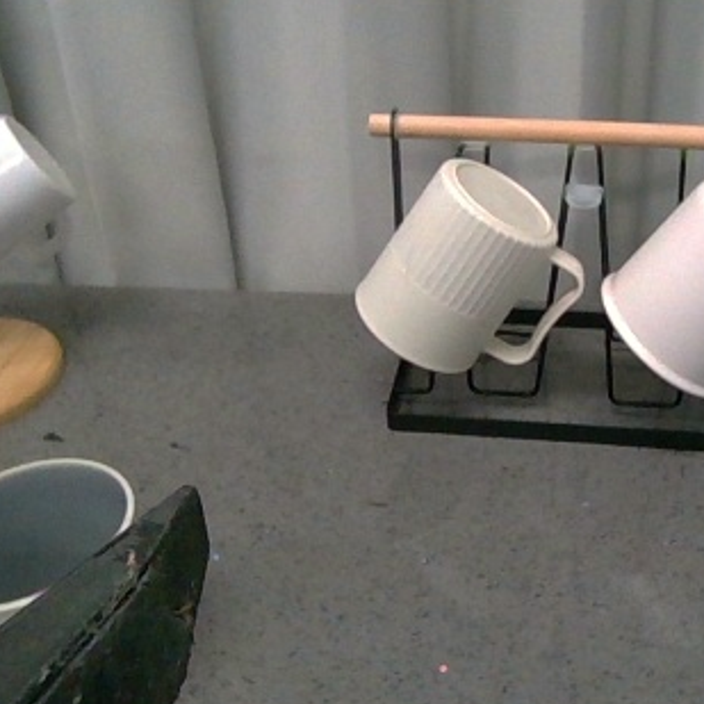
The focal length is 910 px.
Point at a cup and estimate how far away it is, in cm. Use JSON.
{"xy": [472, 249], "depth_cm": 47.2}
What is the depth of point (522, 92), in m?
0.63
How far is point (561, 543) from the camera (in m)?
0.48
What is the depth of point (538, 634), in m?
0.43
